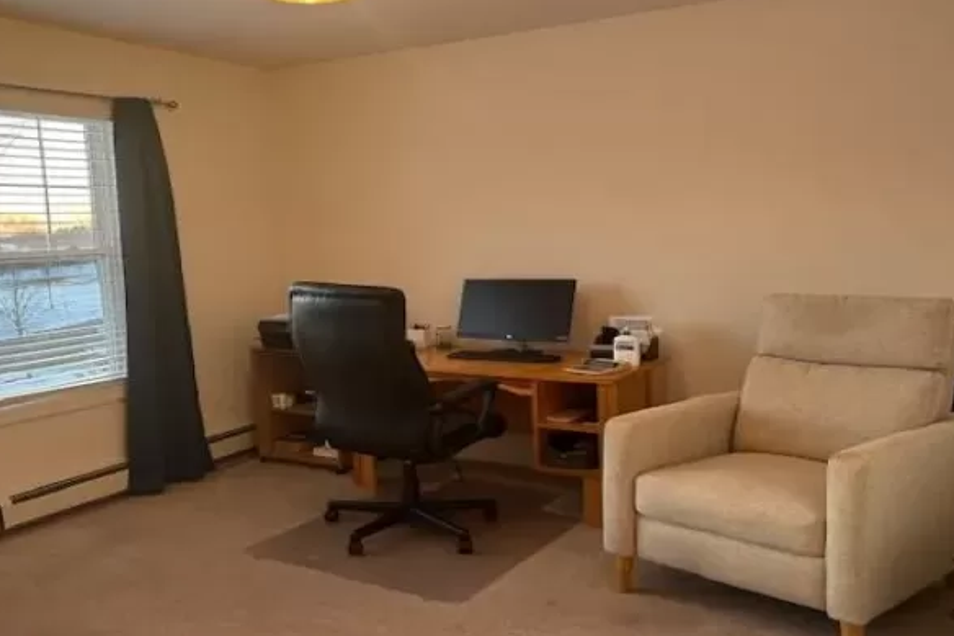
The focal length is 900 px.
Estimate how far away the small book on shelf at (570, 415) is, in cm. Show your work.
Edges: (546, 417), (589, 415)
True size ~ 17.8 cm
Size in the image = sqrt((589 - 546)**2 + (417 - 415)**2) = 43 px
Depth = focal length * true size / size in the image = 900 * 17.8 / 43 = 372.6 cm
